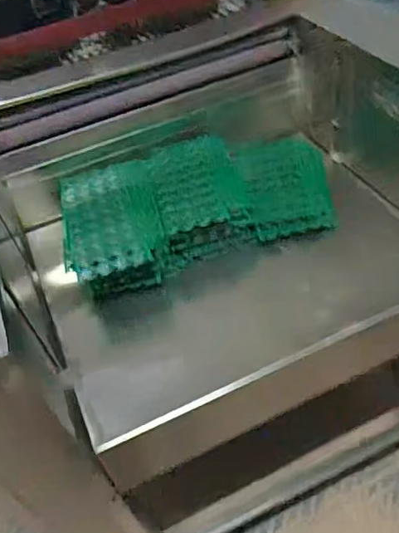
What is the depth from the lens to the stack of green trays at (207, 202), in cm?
101.0
